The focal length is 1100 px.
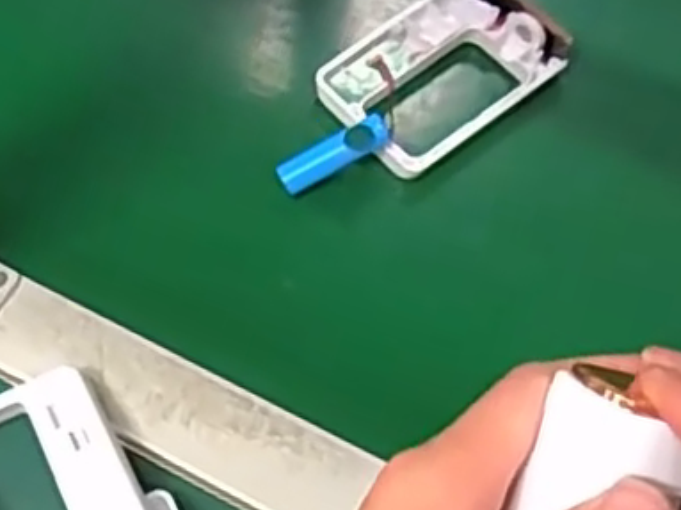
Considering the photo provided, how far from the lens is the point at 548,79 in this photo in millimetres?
517

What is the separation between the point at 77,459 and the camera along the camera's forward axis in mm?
400

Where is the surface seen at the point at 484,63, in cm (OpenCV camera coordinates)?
(6.5, -9.0, 53.1)

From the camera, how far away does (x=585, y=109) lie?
0.599 metres

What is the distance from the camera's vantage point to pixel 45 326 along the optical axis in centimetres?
44.4

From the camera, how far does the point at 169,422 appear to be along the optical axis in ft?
1.412

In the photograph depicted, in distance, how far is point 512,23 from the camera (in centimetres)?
51.8

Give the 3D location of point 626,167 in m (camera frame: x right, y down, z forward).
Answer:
(0.144, -0.045, 0.597)

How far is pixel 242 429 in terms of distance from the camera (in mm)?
431

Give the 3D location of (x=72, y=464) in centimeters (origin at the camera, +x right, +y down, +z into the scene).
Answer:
(-9.9, 7.7, 39.9)

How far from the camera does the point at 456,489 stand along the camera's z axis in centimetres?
24.4

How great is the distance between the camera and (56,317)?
447 mm
